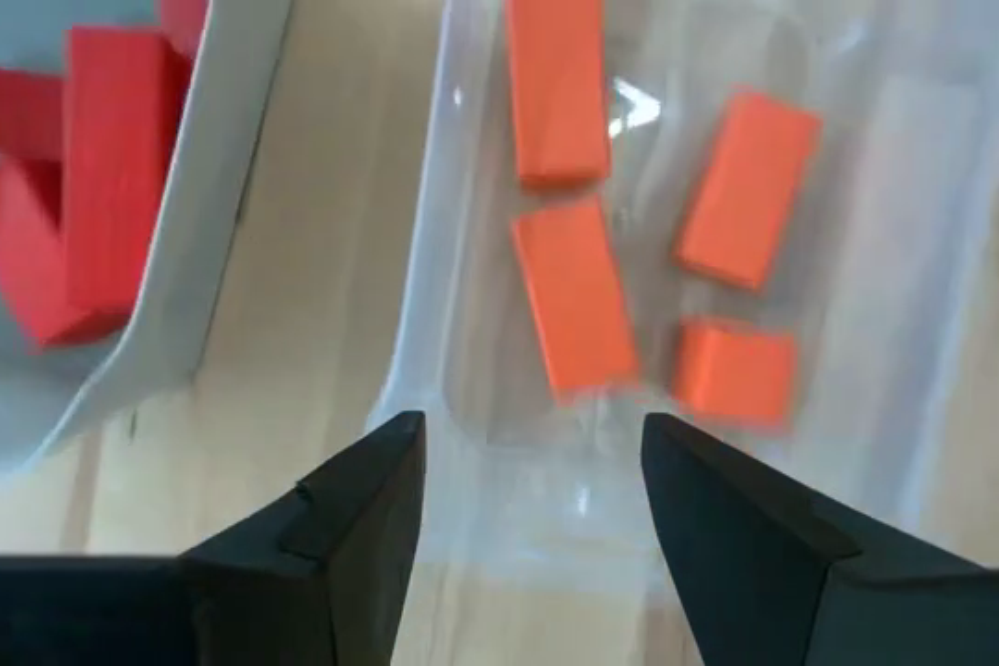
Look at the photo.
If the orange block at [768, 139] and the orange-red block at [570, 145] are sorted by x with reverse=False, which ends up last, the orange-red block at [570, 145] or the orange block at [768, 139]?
the orange block
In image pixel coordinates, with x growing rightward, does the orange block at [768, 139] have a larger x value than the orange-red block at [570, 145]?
yes
